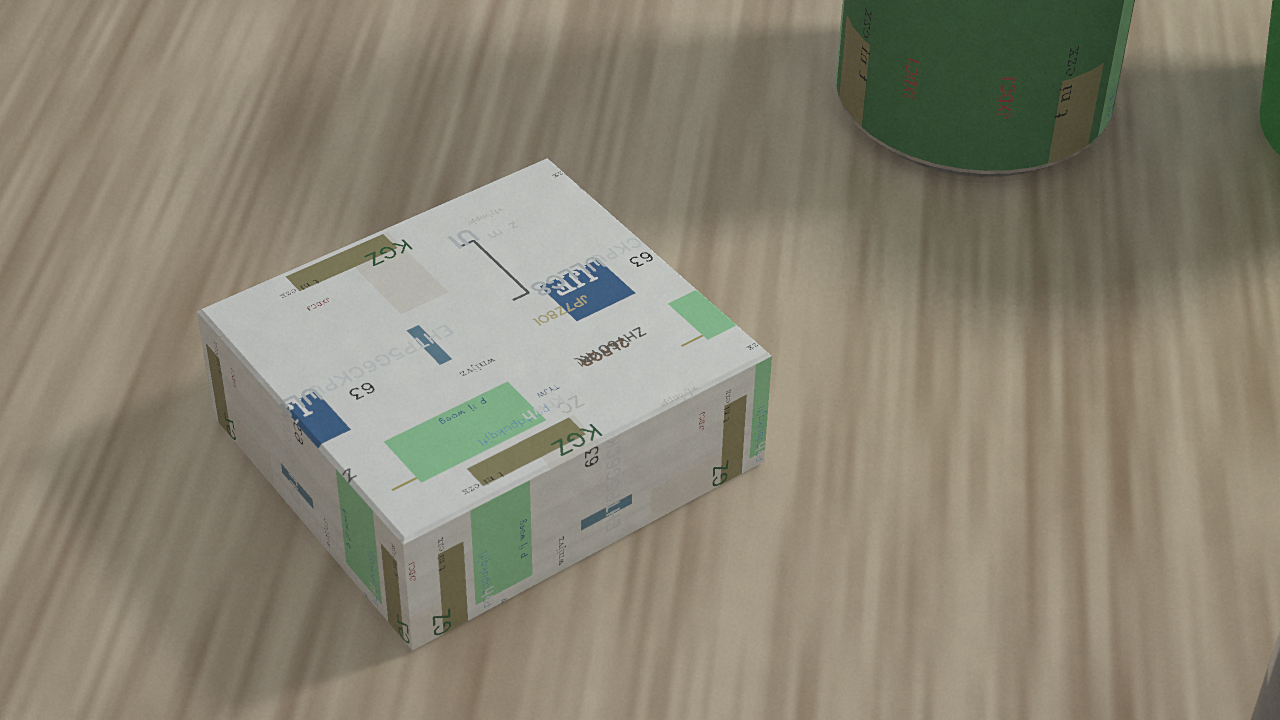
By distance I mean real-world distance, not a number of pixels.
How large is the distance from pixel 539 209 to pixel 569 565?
3.02 inches

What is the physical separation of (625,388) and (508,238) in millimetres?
49

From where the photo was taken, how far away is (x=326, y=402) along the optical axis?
0.413m

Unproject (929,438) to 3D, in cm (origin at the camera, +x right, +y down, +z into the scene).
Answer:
(5.9, 1.6, 45.1)

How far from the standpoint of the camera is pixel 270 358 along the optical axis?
0.421 m

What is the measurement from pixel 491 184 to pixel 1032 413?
12.1cm

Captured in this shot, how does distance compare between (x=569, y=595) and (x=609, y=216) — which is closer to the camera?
(x=569, y=595)

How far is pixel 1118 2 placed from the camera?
489mm

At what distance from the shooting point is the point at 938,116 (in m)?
0.500

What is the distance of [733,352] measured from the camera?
16.71 inches

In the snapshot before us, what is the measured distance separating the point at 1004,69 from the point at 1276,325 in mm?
80

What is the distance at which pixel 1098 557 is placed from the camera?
1.405ft

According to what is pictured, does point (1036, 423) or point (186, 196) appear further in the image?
point (186, 196)

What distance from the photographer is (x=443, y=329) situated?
1.404 ft

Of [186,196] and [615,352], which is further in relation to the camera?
[186,196]

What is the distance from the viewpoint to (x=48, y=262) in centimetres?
48.7

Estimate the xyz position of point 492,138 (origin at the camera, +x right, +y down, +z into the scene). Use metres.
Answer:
(-0.034, -0.052, 0.522)
